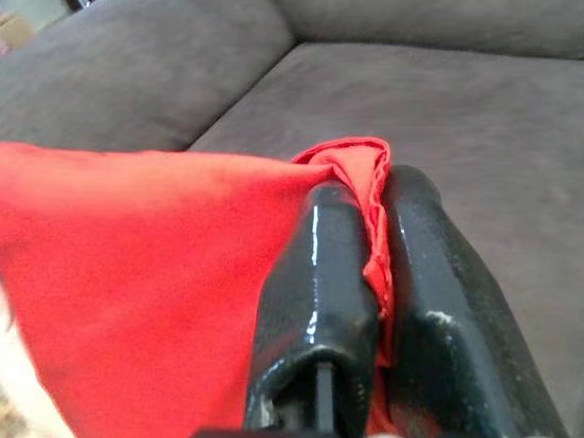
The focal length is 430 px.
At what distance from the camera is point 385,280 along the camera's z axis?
0.06 m

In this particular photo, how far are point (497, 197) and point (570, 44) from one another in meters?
0.23

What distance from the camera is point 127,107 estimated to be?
0.55 m

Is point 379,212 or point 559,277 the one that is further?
point 559,277

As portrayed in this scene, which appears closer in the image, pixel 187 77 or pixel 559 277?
pixel 559 277

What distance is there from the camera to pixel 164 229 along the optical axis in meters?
0.11

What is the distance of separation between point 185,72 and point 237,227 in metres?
0.56

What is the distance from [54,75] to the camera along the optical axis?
567 millimetres

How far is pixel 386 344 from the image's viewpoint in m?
0.06

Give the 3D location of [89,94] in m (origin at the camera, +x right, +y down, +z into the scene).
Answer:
(-0.254, -0.157, 0.546)

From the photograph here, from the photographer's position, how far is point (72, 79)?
560 millimetres

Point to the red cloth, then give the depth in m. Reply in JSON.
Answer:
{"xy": [375, 211], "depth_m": 0.071}

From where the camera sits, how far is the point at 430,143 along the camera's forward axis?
496 millimetres

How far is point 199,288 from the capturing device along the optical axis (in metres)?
0.10

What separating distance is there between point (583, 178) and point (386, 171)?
1.445 feet

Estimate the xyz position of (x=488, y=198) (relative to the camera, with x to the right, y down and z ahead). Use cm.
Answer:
(19.7, -2.1, 42.5)

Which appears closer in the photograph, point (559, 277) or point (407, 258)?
point (407, 258)

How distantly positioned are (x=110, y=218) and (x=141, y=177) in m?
0.01
